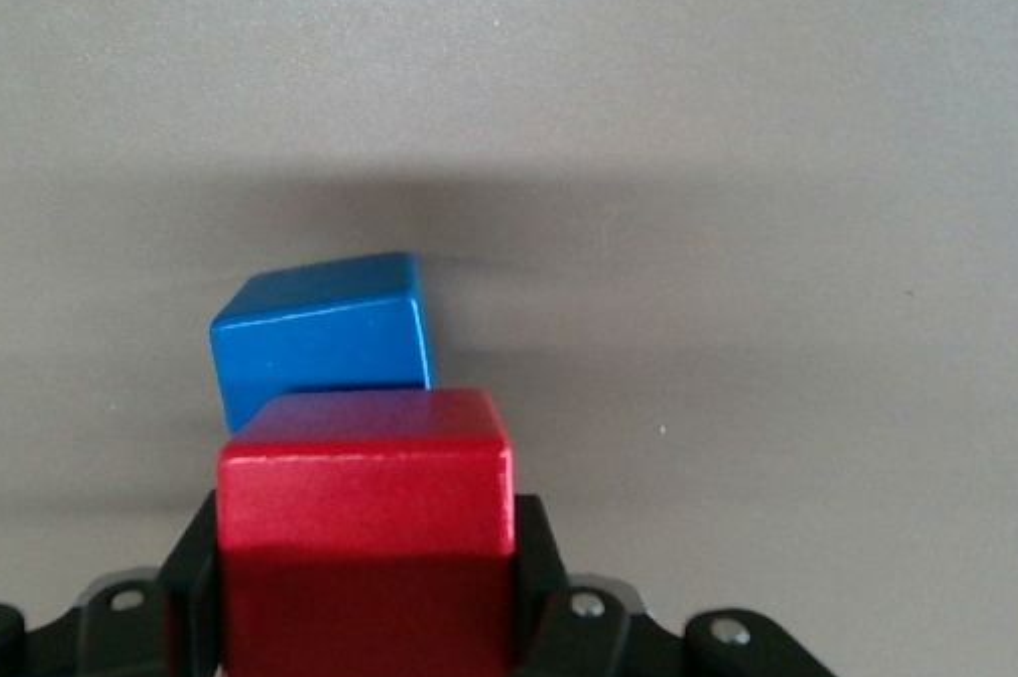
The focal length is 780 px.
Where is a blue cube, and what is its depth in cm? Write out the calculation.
Position in the image: (321, 341)
Edges: (214, 360), (423, 315)
Size in the image = √((423 - 214)² + (360 - 315)²) = 214 px
Real size ≈ 5.0 cm
Distance = focal length × real size / size in the image = 780 × 5.0 / 214 = 18.2 cm
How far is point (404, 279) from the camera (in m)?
0.197
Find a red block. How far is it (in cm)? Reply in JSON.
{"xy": [367, 553], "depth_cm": 13.5}
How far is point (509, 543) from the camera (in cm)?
13.4
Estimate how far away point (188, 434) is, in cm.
23.5
